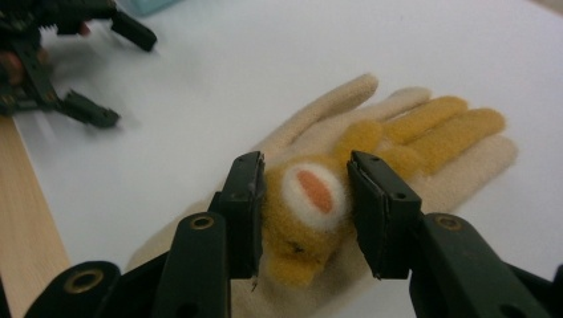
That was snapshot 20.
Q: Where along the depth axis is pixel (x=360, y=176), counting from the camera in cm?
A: approximately 8.8 cm
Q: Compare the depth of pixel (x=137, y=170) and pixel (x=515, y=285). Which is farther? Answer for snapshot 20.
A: pixel (x=137, y=170)
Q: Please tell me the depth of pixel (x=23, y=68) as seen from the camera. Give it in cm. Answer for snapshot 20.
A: approximately 20.5 cm
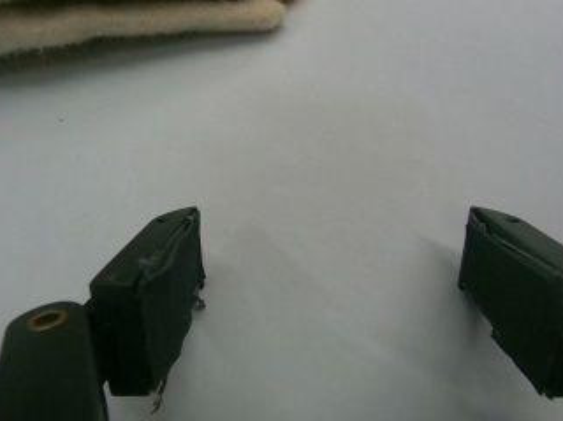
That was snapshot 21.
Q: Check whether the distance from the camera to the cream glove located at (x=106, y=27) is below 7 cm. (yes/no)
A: no
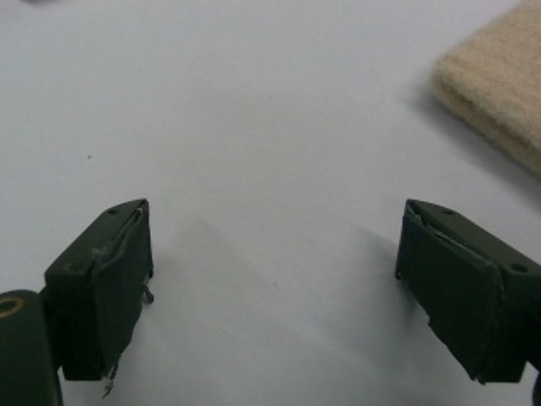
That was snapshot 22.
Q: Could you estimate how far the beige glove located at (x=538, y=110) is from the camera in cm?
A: approximately 12.2 cm
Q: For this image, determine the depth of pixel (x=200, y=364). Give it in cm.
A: approximately 9.7 cm
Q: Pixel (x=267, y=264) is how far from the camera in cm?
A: approximately 11.1 cm
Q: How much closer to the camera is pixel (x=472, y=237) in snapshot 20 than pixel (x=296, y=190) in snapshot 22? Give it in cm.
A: 6.0 cm
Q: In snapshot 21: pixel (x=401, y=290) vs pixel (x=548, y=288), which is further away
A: pixel (x=401, y=290)
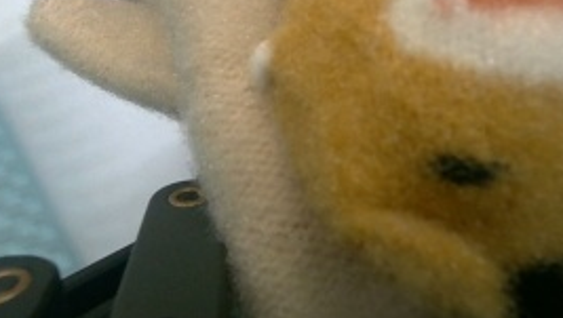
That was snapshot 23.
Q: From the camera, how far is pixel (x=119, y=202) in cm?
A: approximately 23.1 cm
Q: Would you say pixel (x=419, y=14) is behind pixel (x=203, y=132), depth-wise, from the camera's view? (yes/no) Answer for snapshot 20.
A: yes
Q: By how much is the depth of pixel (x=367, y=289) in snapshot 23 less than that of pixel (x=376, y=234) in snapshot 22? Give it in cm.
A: 5.4 cm
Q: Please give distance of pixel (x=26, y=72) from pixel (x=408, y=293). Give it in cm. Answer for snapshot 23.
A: approximately 25.7 cm
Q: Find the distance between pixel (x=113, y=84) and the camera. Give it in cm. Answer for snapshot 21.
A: approximately 14.9 cm
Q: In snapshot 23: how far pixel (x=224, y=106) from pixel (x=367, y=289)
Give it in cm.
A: approximately 3.4 cm
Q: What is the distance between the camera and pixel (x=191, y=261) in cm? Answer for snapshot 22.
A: approximately 11.0 cm
